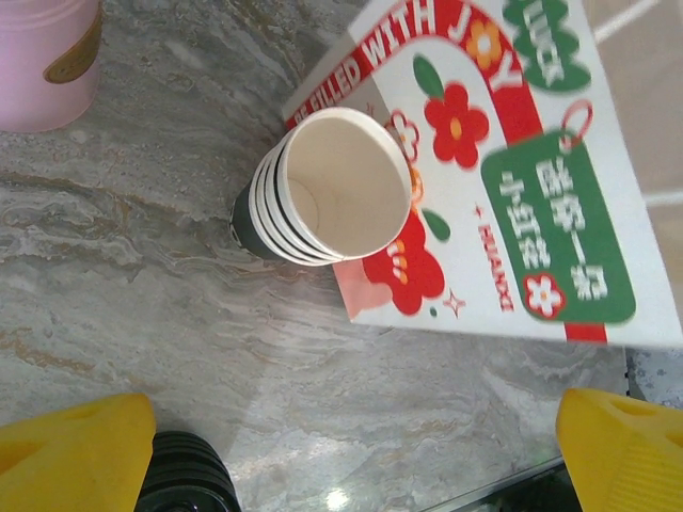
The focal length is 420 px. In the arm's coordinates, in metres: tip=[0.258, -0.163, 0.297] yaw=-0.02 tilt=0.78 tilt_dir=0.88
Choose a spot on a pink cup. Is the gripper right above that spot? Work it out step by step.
Pink cup: at (48, 36)
Where the gripper would land: (168, 343)
Offset right in the picture ≈ -0.081 m
Offset up in the picture ≈ 0.159 m
Picture right, in the arm's axes = (cos(yaw), sin(yaw)) = (cos(-0.02), sin(-0.02)) = (1.000, -0.020)
Picture up, in the arm's axes = (-sin(yaw), cos(yaw)) = (0.020, 1.000)
Move = offset right × picture right + offset up × picture up = -0.081 × (1.000, -0.020) + 0.159 × (0.020, 1.000) = (-0.078, 0.161) m
Goal = tip + move = (0.258, -0.163) + (-0.078, 0.161) = (0.180, -0.002) m
Distance to move = √((-0.078)² + 0.161²) = 0.179 m
Lined up (within 0.02 m)? 0.179 ≥ 0.02, so no
